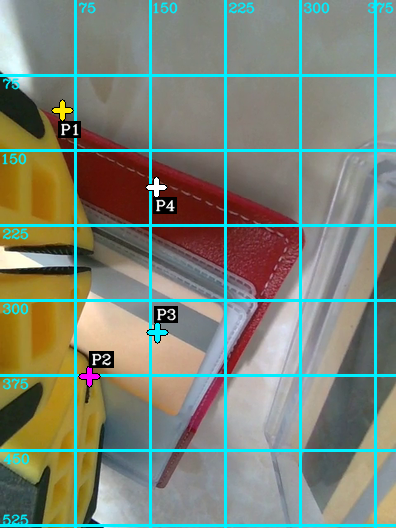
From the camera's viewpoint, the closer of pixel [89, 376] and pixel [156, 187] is pixel [156, 187].
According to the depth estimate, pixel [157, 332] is 9.7 cm from the camera.
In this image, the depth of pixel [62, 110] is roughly 8.6 cm.
